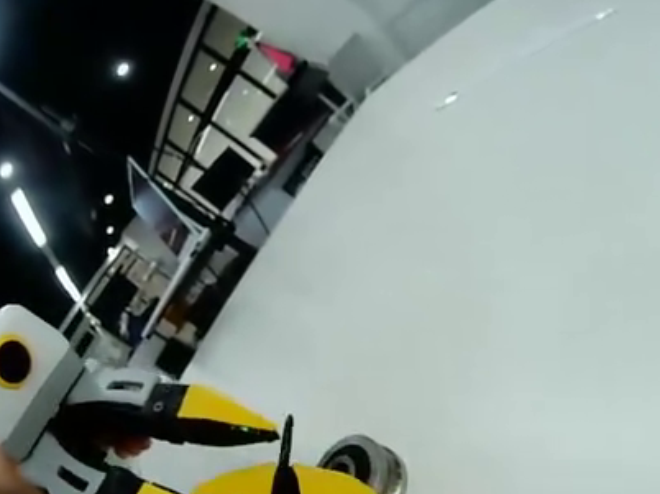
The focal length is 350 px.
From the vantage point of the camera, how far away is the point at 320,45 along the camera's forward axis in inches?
82.10

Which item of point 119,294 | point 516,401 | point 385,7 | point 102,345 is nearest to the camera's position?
point 516,401

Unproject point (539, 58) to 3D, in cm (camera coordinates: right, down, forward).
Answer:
(23.4, -21.2, 28.9)

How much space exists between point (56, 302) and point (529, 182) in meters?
5.13

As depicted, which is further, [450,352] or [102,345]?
[102,345]

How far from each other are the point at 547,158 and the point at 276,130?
3.08 meters

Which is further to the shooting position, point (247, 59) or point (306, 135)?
point (247, 59)

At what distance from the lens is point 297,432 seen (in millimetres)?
203

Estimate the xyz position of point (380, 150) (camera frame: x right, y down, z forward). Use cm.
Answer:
(7.9, -15.0, 51.9)

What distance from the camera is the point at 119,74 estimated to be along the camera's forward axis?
2492 millimetres

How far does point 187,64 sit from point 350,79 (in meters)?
1.99

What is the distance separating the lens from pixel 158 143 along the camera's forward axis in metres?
3.85

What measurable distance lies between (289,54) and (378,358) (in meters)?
2.34

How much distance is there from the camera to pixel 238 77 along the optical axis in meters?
3.13

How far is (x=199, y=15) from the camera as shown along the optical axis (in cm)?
264.1

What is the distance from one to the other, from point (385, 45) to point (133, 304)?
3154 mm

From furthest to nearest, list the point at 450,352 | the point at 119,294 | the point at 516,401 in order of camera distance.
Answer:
the point at 119,294
the point at 450,352
the point at 516,401

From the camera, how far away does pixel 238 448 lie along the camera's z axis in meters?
0.24

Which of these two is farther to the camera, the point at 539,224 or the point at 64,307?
the point at 64,307

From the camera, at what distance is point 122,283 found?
2.92 metres

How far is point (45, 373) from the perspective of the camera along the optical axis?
116 millimetres

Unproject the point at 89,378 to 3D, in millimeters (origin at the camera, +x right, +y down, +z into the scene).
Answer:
(-130, 69, 145)

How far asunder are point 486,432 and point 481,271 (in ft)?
0.30
